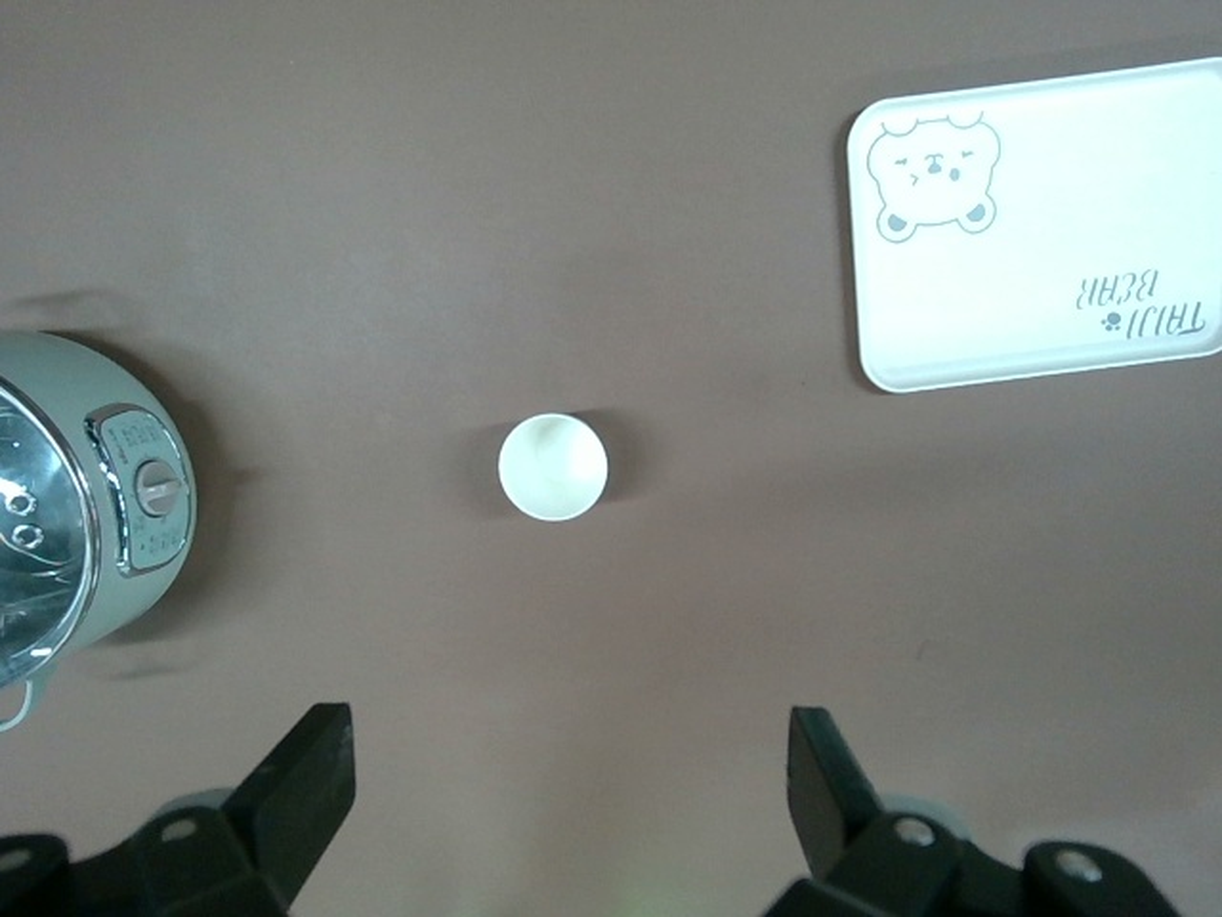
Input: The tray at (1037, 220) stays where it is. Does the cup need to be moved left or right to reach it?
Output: right
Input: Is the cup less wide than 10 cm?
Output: yes
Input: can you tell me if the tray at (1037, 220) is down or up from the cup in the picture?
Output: up
